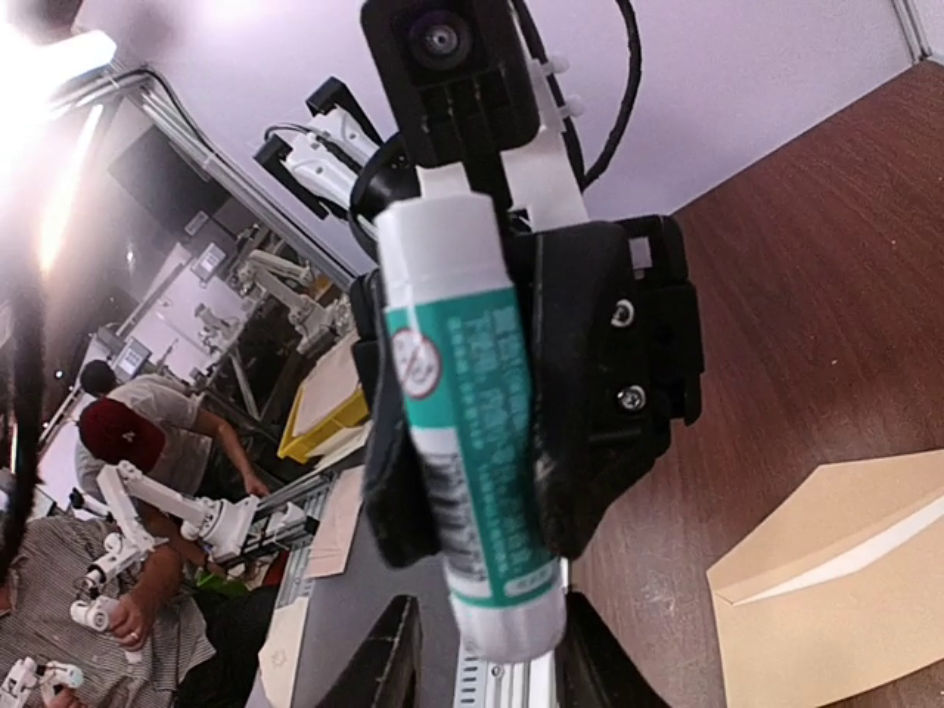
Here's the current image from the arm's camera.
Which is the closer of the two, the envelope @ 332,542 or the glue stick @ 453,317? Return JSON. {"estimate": "glue stick"}
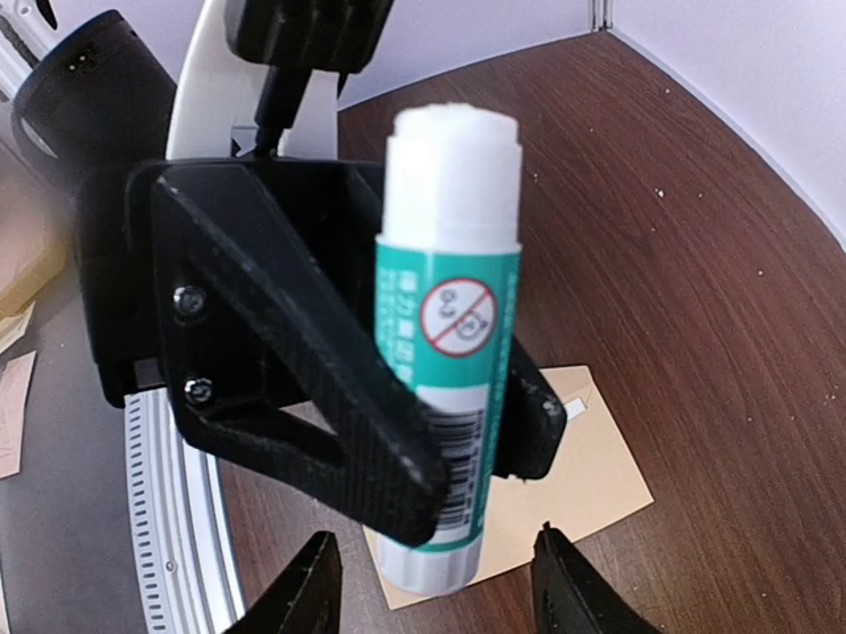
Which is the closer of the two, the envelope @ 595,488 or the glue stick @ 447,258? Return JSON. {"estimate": "glue stick"}
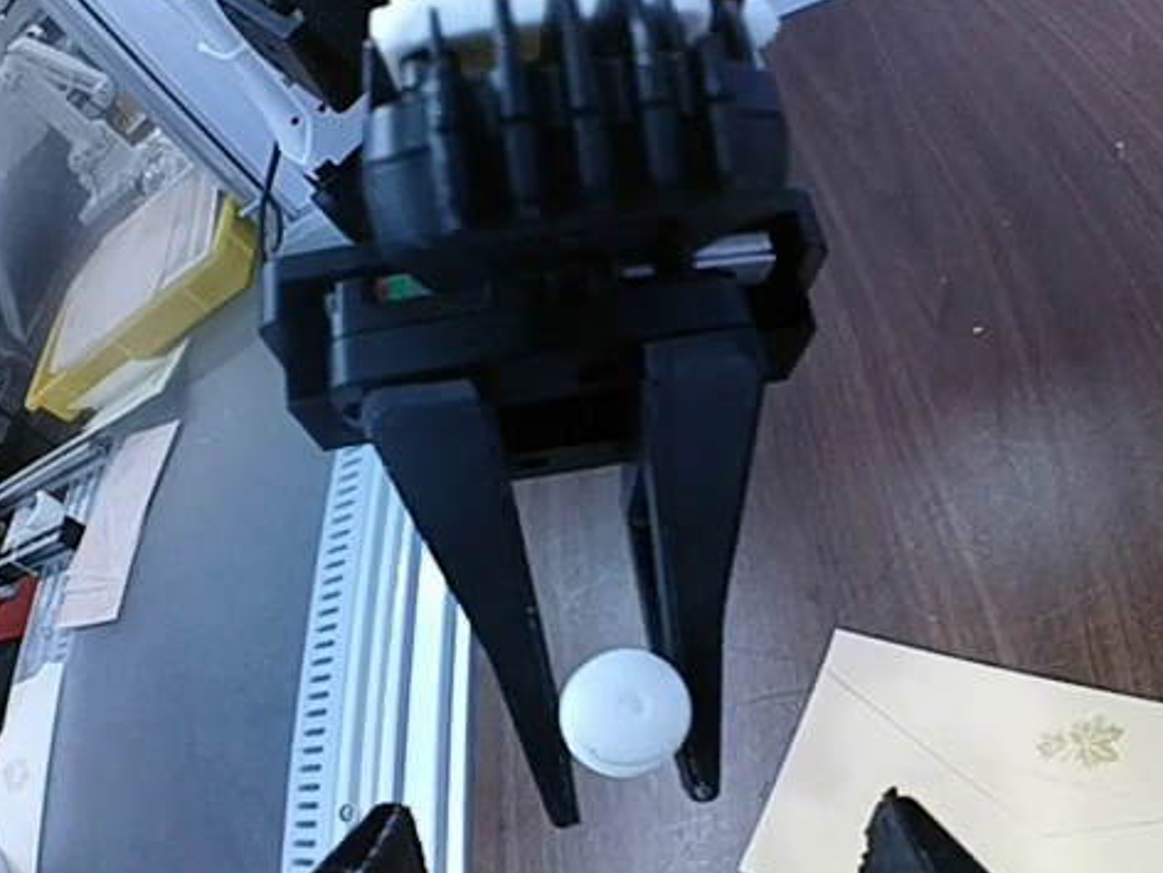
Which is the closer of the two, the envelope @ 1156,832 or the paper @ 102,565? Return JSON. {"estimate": "envelope"}
